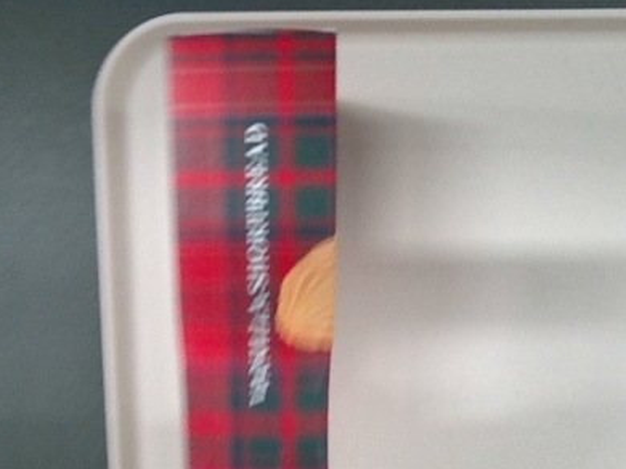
Locate the red cookie box and estimate the distance from the camera (inches).
(x=259, y=277), 6.3 inches
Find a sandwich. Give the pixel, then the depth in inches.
not in the image
From the camera, how far is the cream tray at (x=533, y=310) in inches? Number only.
10.6
I'd like to know the distance between the spot at pixel (x=495, y=317) and the spot at pixel (x=538, y=378). Use inches. Number only.
1.3
Tell me the distance from the viewpoint to the spot at pixel (x=357, y=434). Use inches. Number only.
10.5
